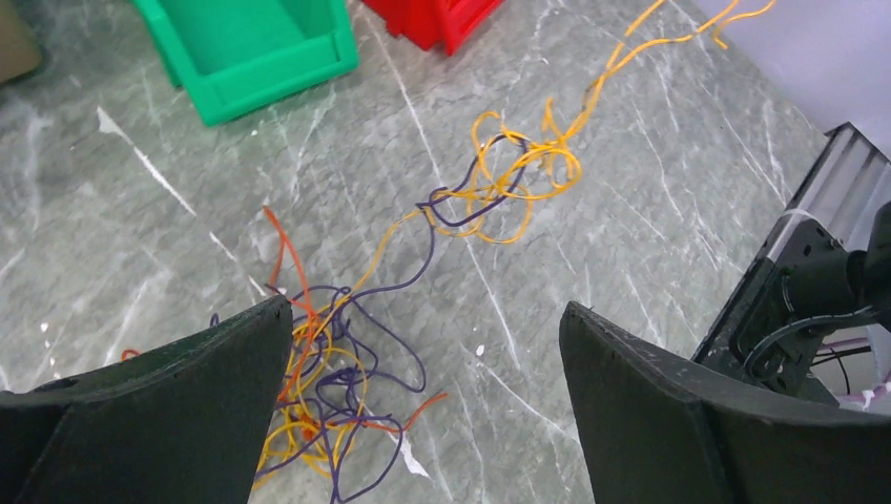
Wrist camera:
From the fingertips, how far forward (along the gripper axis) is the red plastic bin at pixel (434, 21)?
0.297 m
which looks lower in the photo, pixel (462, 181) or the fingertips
the fingertips
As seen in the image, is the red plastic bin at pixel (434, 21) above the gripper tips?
yes
